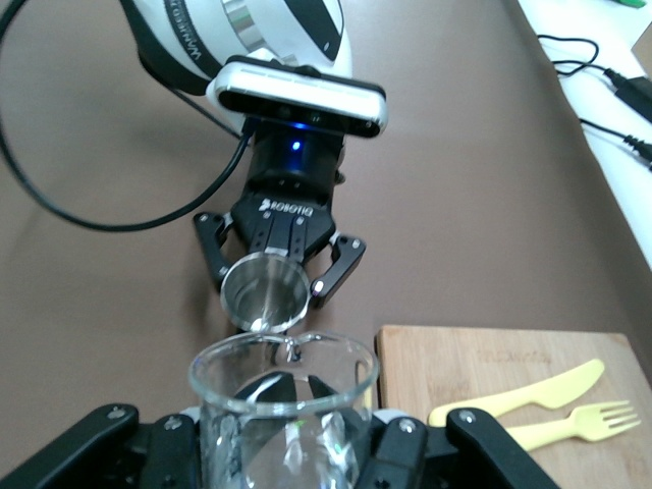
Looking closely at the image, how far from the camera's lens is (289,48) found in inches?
12.90

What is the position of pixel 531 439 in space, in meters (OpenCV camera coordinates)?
(0.155, 0.148, 0.299)

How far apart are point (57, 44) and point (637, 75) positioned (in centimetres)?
95.6

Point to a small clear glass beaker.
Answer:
(283,409)

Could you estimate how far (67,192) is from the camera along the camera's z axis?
0.406 m

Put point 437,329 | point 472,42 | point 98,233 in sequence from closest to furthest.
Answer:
point 437,329 → point 98,233 → point 472,42

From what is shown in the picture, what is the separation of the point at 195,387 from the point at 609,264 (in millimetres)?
487

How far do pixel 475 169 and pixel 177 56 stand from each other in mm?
366

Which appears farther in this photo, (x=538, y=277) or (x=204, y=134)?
(x=204, y=134)

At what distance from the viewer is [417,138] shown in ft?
1.726

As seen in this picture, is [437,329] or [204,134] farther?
[204,134]

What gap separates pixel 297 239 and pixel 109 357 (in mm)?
187

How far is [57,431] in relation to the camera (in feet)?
0.935

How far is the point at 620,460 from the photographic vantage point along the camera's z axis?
306 mm

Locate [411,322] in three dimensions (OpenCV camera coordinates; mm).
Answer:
(77, 72, 370)

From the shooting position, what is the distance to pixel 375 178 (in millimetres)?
472

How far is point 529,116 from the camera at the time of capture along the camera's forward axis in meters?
0.589

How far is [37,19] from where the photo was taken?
57.0 centimetres
